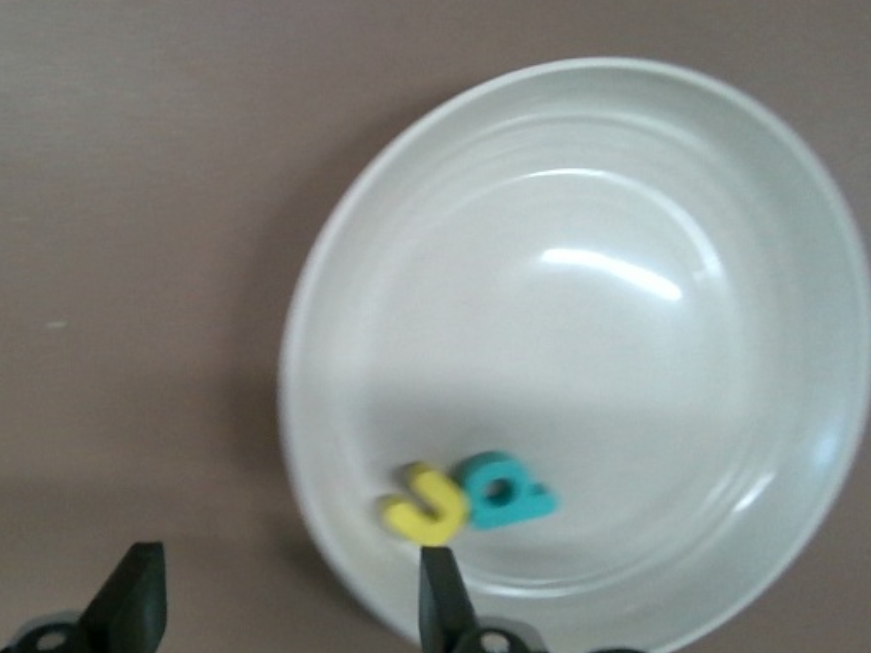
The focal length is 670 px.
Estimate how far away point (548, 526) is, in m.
0.237
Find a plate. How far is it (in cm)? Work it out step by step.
Position in the image: (593, 196)
Edge pixels: (534, 632), (627, 60)
Span in the image = √((627 - 534)² + (632 - 60)²) = 580 px
Actual span ≈ 19.2 cm
Depth = focal length × actual span / span in the image = 670 × 19.2 / 580 = 22.2 cm
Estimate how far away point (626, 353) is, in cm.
23.2
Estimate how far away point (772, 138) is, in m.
0.207
